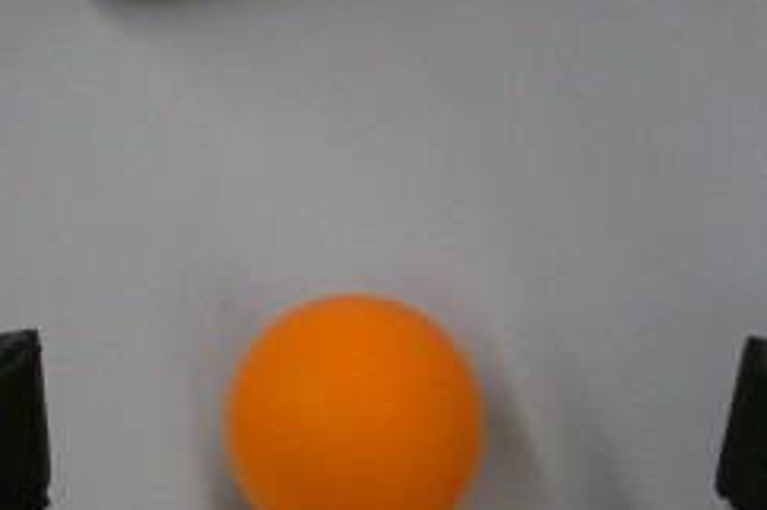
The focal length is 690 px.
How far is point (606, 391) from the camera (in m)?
0.13
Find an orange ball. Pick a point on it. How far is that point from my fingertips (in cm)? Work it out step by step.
Where the fingertips would meet: pixel (367, 341), depth: about 11.2 cm
Orange ball: pixel (353, 435), depth: about 9.3 cm
Ahead = object depth - fingertip depth = 9.3 - 11.2 = -1.9 cm
Right of the fingertips: about -0.3 cm
Down from the fingertips: about 1.2 cm
Total distance = sqrt(ahead^2 + right^2 + down^2) = sqrt((-1.9)^2 + (-0.3)^2 + 1.2^2) = 2.3 cm
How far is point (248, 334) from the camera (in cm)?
14.2
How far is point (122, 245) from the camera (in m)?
0.15
